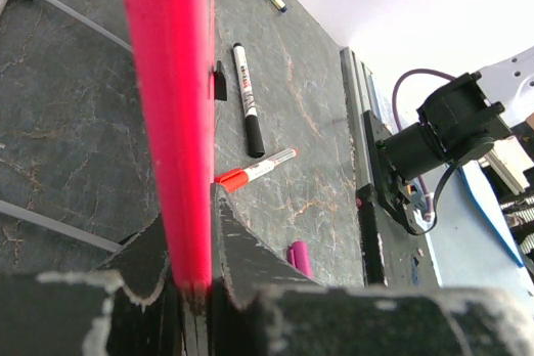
| side shift to align with the marker pen at pixel (236, 177) | right 2.6 centimeters |
| TCP to the marker pen at pixel (236, 177) along tool axis | 10.1 centimeters |
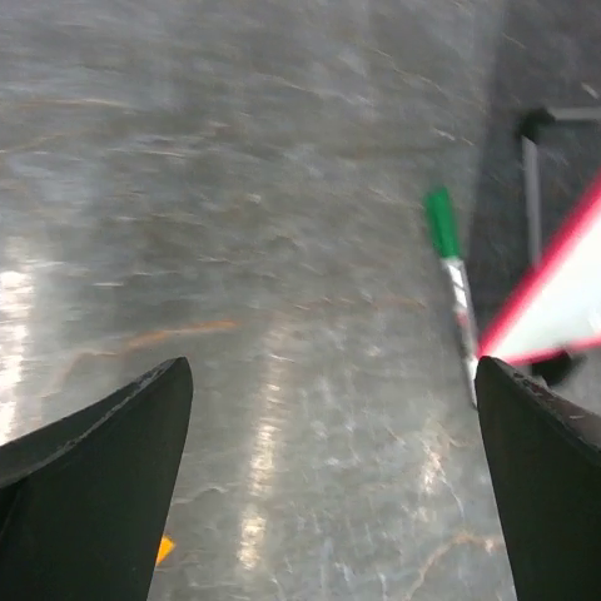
| side shift to align with the marker at pixel (440, 209) | right 5.9 centimeters |
| TCP to the marker at pixel (440, 209) along tool axis | 15.5 centimeters |
